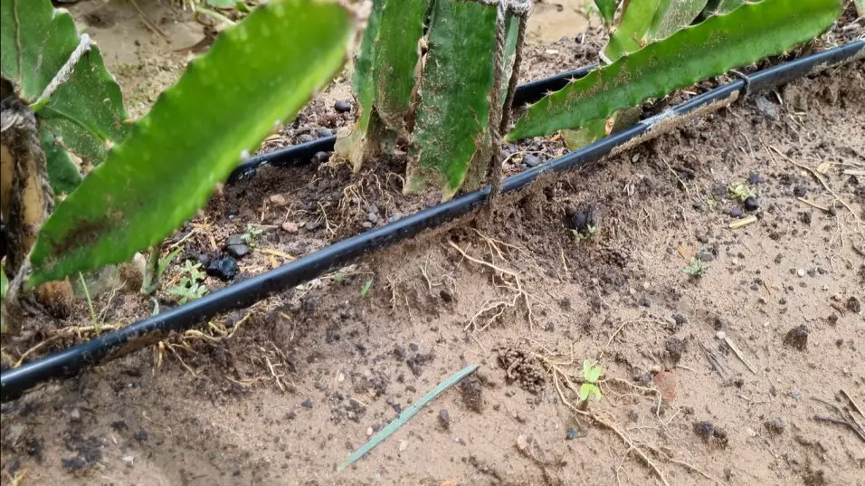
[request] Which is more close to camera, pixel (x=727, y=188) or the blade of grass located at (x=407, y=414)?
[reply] The blade of grass located at (x=407, y=414) is the nearer one.
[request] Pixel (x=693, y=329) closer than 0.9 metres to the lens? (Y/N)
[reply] Y
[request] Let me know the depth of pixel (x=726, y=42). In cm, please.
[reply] 67.0 centimetres from the camera.
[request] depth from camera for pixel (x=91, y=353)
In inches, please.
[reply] Pixel (x=91, y=353) sits about 19.6 inches away.
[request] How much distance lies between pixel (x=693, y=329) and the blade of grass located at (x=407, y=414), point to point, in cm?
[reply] Just about 23.1 centimetres.
